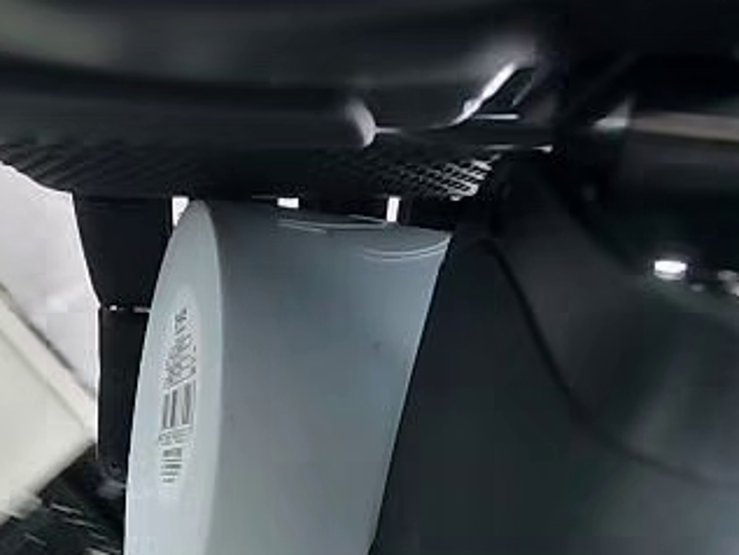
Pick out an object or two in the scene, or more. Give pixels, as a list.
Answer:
- cup [259, 439]

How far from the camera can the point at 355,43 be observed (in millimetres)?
54

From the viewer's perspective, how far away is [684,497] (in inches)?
2.42

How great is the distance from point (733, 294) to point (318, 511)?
49 millimetres

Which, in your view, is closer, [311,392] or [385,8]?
[385,8]

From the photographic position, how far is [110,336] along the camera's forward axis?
5.36 inches

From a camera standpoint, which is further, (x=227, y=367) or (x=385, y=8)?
(x=227, y=367)

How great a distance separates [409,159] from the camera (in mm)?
92

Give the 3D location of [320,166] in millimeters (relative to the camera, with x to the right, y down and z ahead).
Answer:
(-6, -14, 89)

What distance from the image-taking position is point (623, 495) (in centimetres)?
6.2

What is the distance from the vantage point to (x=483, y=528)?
0.070 m

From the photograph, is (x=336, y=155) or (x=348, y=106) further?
(x=336, y=155)

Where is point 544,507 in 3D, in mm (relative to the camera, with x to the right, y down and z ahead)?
(16, 21, 66)

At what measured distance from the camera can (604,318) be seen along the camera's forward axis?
6.0 cm

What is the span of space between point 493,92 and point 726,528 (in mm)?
42

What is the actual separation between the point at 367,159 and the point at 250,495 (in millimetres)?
44

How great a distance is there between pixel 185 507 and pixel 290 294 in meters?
0.030

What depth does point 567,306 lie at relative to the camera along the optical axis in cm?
6.3
